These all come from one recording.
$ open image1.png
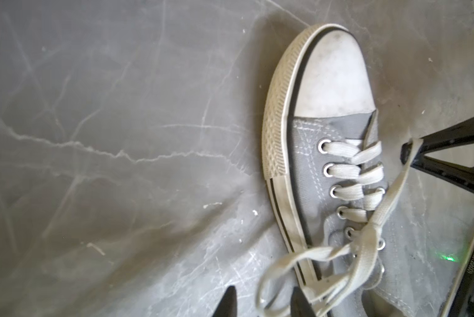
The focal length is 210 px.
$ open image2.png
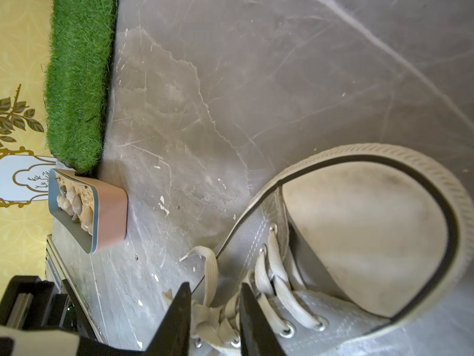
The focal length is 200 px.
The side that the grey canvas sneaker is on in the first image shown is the right.
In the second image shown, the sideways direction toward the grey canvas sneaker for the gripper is right.
